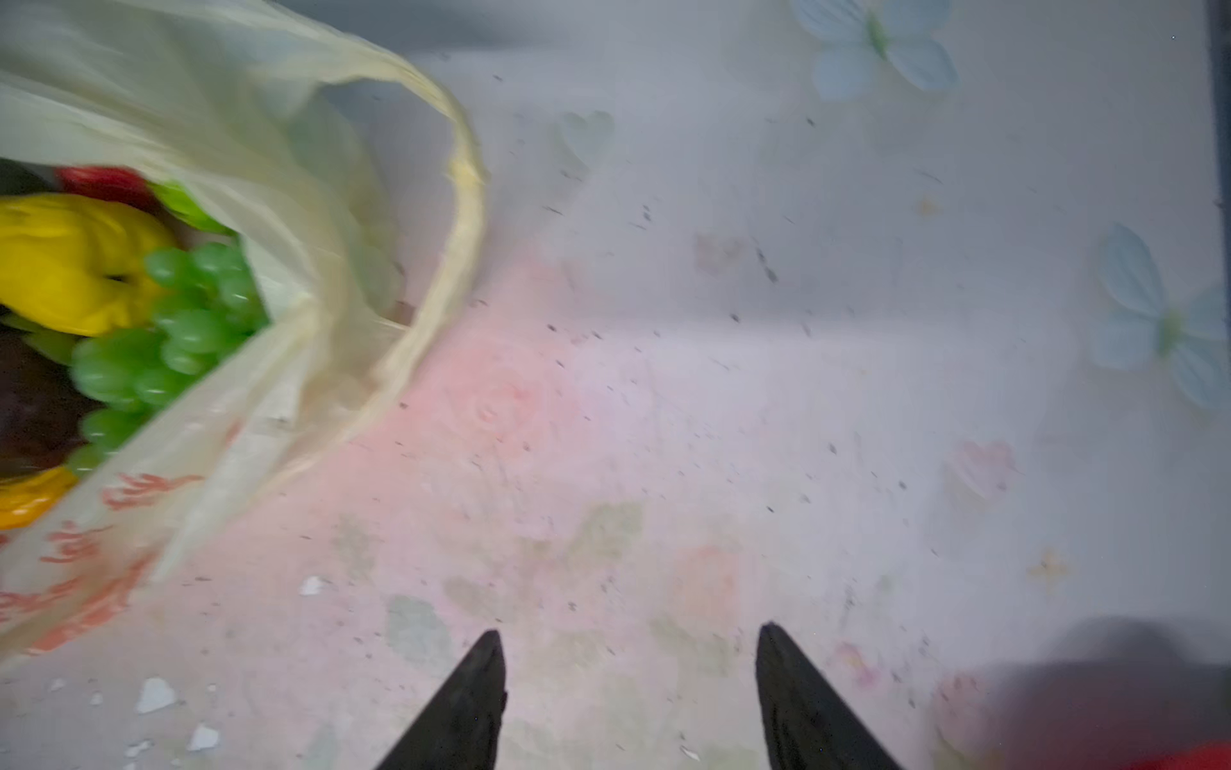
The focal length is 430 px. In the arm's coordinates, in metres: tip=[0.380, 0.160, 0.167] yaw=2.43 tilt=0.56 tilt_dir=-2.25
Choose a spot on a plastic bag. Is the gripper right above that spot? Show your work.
Plastic bag: pixel (173, 89)
Spot straight below the gripper: (625, 522)
Gap right in the image ≈ -0.144 m
Gap up in the image ≈ 0.149 m
Image right, in the arm's axes = (cos(yaw), sin(yaw)) = (cos(2.43), sin(2.43)) = (-0.757, 0.653)
Image up, in the arm's axes = (-sin(yaw), cos(yaw)) = (-0.653, -0.757)
Move = gap right * image right + gap up * image up = -0.144 * (-0.757, 0.653) + 0.149 * (-0.653, -0.757) = (0.012, -0.207) m
Goal = tip + move = (0.380, 0.160) + (0.012, -0.207) = (0.392, -0.047) m
Length of the move = sqrt(0.012^2 + (-0.207)^2) = 0.207 m
Lined up (within 0.02 m)? 0.207 >= 0.02, so no
